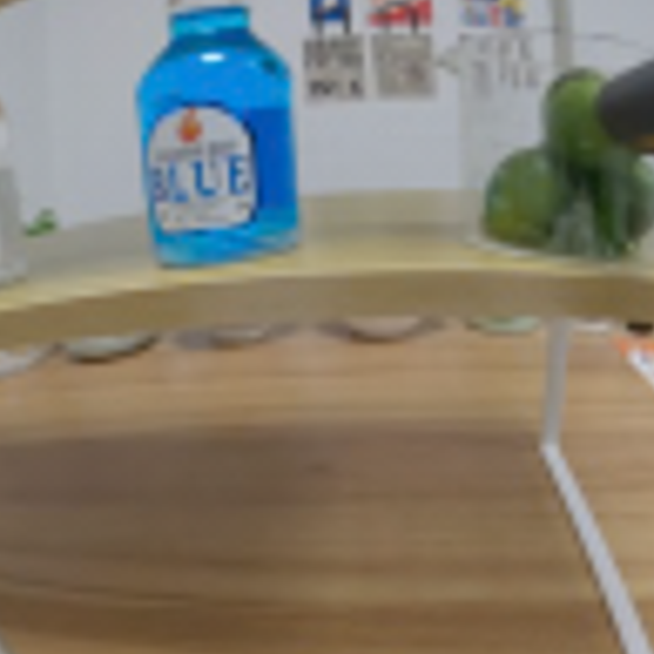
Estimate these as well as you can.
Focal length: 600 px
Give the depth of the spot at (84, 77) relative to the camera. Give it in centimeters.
Looks like 182.0 centimeters.
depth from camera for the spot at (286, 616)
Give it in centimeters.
I'd estimate 23.0 centimeters.
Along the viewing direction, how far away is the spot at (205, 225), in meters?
0.137 meters or so.
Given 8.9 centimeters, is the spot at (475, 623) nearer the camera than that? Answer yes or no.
no
